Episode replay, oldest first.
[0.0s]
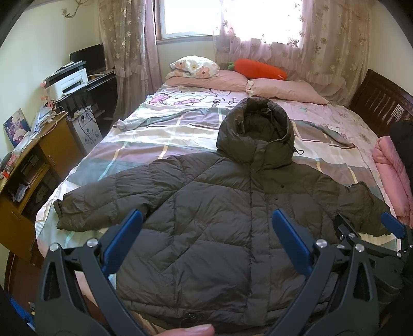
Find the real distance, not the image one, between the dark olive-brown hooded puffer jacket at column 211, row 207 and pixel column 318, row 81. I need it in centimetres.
roughly 156.3cm
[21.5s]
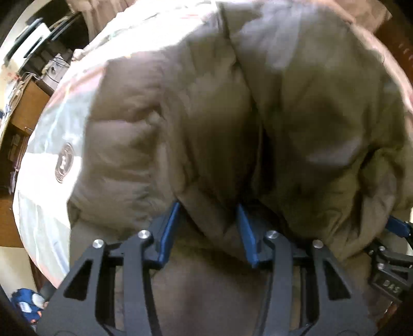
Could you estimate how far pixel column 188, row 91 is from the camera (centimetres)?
roughly 11.0cm
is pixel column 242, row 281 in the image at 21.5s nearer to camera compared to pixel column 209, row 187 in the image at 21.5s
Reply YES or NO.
NO
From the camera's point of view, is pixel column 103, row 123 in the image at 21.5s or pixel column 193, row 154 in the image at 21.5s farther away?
pixel column 103, row 123 in the image at 21.5s
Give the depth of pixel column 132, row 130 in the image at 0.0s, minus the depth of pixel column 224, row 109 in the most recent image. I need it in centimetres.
60.2cm
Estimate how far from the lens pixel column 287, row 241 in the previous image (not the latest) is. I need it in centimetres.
roughly 8.5cm
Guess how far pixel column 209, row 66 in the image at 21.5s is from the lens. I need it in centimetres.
roughly 10.3cm
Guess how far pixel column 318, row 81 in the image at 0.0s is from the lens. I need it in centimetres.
roughly 108.8cm
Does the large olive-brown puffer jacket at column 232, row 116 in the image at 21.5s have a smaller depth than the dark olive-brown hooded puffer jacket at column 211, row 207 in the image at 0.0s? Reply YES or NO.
YES
